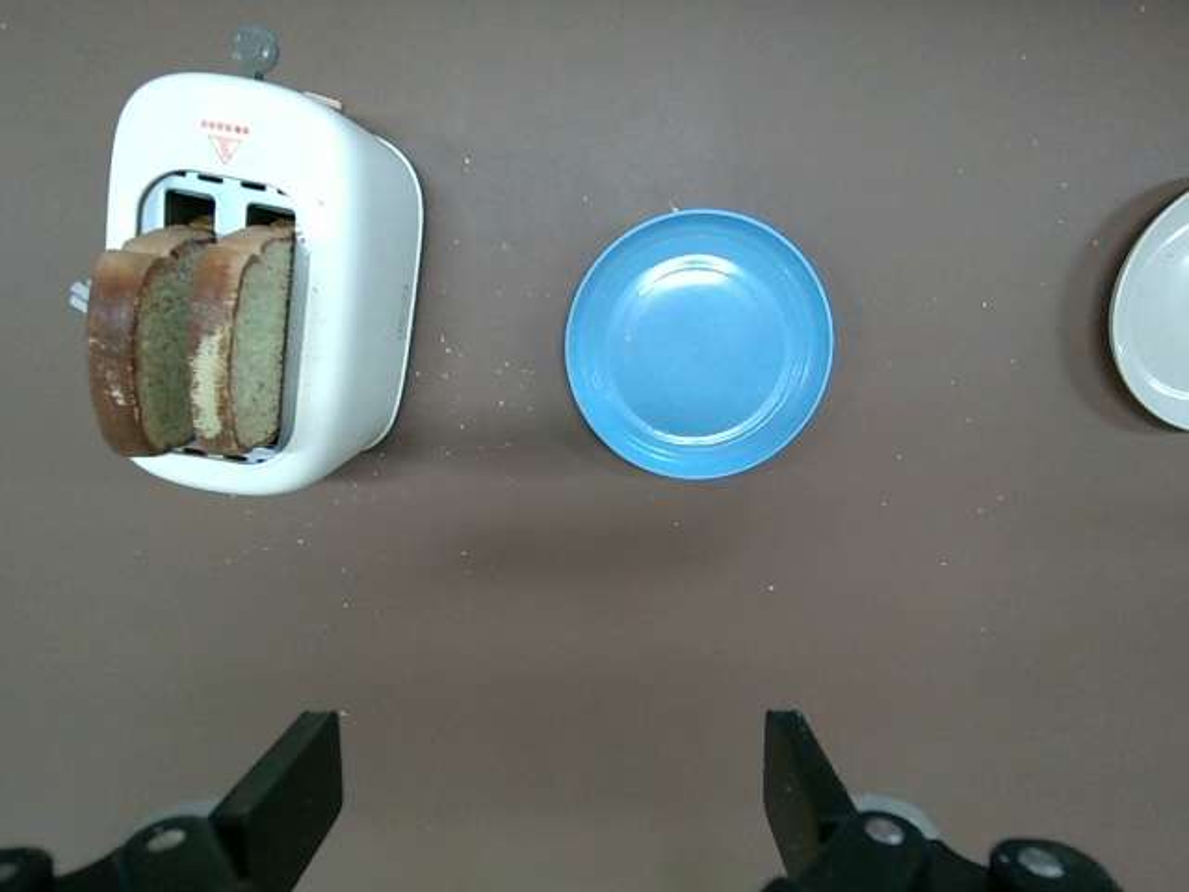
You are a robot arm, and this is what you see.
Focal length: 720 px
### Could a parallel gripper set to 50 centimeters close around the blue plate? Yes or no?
yes

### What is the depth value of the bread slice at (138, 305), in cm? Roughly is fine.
31

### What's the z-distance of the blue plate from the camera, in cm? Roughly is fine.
55

